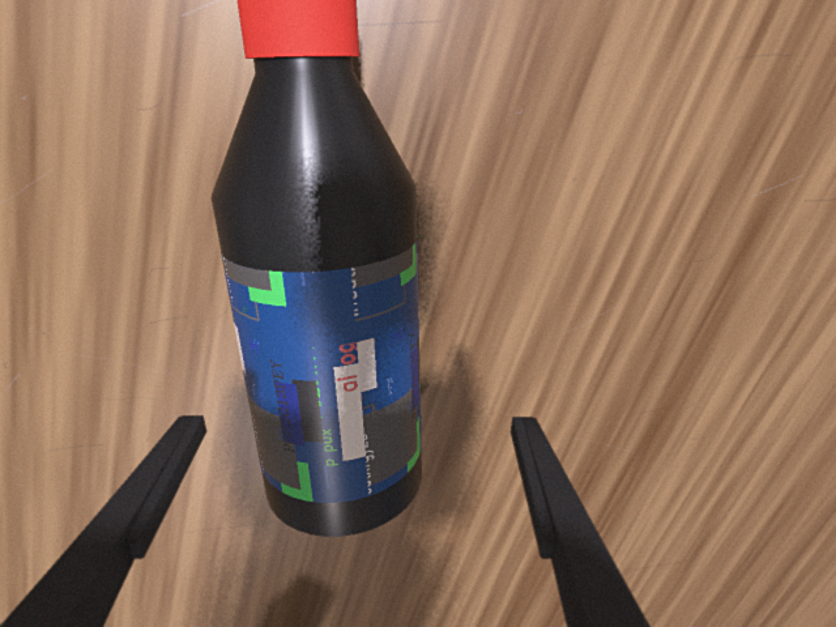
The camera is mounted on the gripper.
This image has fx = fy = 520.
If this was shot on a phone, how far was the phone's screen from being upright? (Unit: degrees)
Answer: 64
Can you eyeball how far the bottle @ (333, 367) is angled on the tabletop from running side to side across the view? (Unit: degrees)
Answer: 89
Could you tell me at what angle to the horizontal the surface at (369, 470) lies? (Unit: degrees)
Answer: 19
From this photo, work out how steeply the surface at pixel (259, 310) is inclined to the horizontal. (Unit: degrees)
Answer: 36
